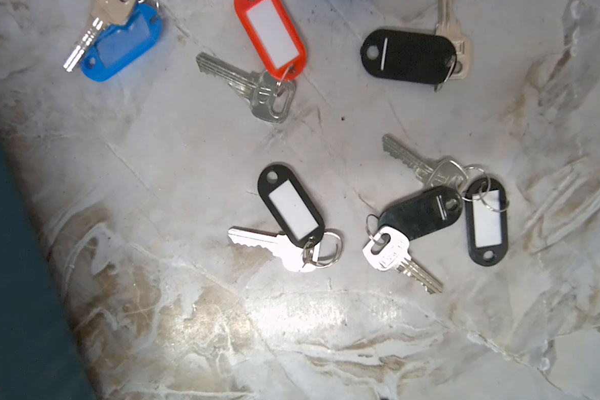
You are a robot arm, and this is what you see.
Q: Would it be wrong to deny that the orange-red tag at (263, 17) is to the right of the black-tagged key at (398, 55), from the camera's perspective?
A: no
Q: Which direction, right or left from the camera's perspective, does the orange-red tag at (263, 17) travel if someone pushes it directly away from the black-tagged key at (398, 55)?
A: left
